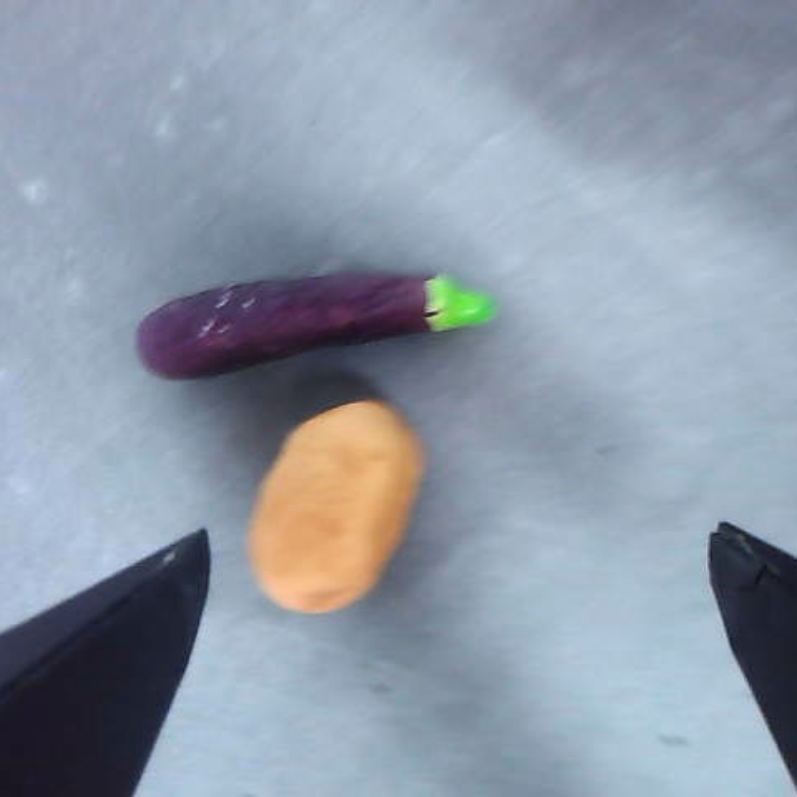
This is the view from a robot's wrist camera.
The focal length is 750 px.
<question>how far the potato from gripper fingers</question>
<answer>Approx. 17.8cm</answer>
